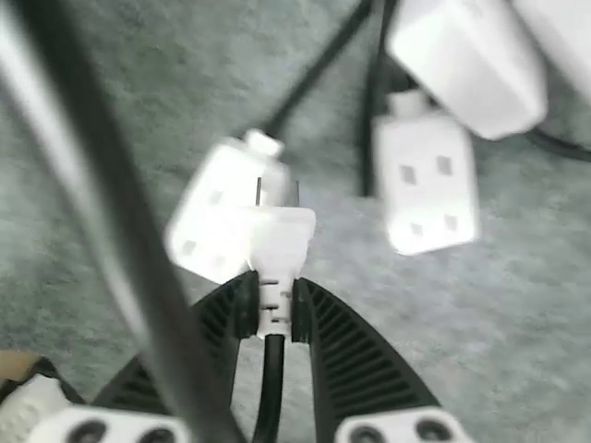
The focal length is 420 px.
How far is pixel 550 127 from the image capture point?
0.495 ft

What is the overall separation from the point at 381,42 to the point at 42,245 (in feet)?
0.511

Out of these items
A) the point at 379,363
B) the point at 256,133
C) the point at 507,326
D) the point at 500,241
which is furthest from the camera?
the point at 507,326

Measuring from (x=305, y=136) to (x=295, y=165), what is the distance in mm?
12

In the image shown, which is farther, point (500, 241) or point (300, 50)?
point (500, 241)

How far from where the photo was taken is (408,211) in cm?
14.5

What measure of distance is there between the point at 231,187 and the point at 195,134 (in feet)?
0.090

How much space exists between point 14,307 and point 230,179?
129 millimetres

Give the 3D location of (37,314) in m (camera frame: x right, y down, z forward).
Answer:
(-0.122, 0.042, 0.191)

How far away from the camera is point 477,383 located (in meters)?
0.210

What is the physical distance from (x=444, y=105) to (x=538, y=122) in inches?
1.90

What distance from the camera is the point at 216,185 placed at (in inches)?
5.59

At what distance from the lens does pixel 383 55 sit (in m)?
0.139

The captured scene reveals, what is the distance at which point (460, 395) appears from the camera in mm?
214

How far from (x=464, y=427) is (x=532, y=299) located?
0.280ft

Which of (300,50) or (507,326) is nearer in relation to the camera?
(300,50)

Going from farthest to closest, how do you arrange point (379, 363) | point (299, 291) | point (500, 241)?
1. point (500, 241)
2. point (299, 291)
3. point (379, 363)

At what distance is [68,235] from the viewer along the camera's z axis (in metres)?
0.173

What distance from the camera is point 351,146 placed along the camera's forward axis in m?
0.155

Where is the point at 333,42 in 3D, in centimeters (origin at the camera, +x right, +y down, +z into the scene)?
(1.0, -5.9, 13.7)

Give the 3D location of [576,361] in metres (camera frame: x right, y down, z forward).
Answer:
(0.132, 0.068, 0.203)

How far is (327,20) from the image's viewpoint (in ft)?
0.445

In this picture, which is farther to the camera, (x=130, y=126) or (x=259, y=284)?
(x=130, y=126)
